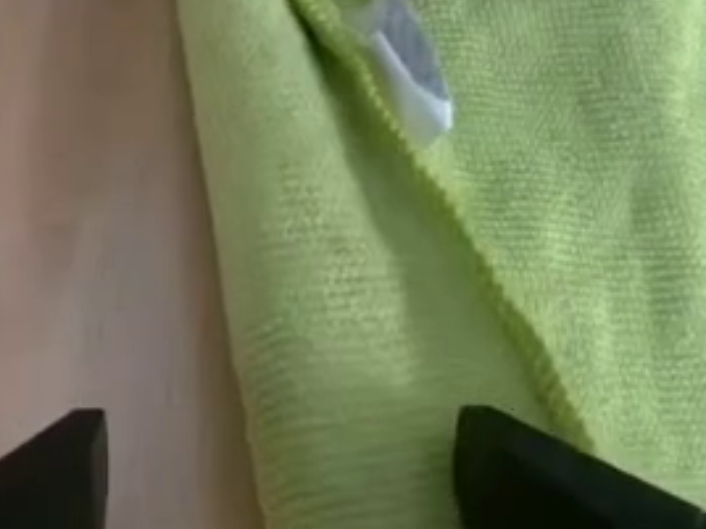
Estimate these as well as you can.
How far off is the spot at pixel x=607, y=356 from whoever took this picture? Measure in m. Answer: About 0.15 metres
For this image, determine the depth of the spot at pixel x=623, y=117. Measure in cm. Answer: About 18 centimetres
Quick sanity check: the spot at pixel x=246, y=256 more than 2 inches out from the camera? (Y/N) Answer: Y
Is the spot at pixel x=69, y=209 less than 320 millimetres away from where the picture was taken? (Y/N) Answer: Y
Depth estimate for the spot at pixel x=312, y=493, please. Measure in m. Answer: About 0.11 metres
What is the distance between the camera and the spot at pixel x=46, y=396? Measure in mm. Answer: About 119 millimetres
